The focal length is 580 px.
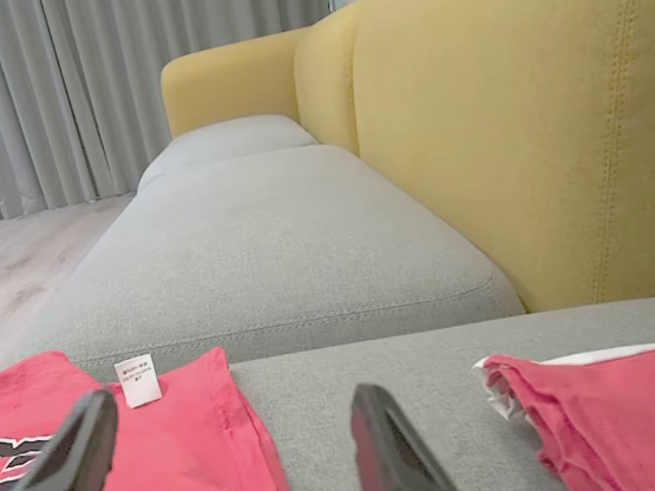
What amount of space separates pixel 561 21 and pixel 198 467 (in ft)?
1.632

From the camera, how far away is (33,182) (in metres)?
3.480

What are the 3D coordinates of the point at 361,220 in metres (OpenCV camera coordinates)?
(0.041, -0.030, 0.779)

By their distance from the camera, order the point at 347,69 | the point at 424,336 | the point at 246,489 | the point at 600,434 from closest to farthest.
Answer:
the point at 600,434 < the point at 246,489 < the point at 424,336 < the point at 347,69

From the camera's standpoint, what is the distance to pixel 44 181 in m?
3.484

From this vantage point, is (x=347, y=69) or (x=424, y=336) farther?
(x=347, y=69)

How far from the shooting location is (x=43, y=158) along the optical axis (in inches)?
136.09

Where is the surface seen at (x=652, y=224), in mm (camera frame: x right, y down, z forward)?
(270, -13, 549)

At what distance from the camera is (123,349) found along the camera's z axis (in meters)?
0.552

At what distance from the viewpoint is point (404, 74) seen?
108.8 cm

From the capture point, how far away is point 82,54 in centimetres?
336.8

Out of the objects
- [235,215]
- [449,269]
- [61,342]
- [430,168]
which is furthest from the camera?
[430,168]

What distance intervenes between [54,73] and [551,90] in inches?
133.90

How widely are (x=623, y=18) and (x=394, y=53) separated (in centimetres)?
65.9

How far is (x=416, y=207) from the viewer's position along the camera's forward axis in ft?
2.823

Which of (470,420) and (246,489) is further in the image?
(470,420)

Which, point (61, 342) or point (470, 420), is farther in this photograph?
point (61, 342)

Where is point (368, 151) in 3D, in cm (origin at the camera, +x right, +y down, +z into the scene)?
(8.7, -20.8, 143.0)

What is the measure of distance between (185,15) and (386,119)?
257.4 centimetres

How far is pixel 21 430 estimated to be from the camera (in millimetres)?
311

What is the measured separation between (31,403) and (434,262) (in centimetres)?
43.2

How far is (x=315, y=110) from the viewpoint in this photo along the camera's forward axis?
6.820 ft

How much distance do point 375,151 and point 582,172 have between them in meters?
0.829
